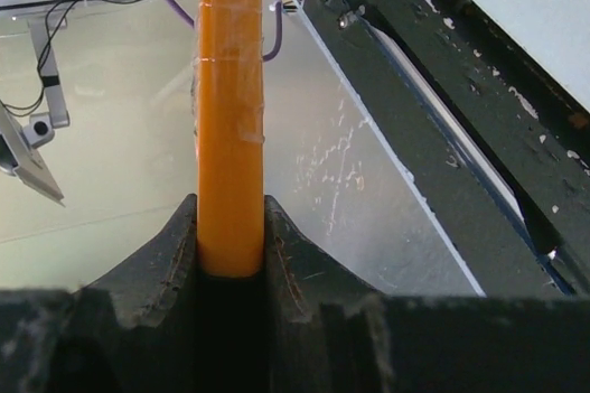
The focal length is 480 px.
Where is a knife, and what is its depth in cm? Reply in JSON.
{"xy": [231, 94], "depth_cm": 11.5}
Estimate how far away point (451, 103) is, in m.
0.33
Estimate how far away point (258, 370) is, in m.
0.10
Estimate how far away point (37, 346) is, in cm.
3.2
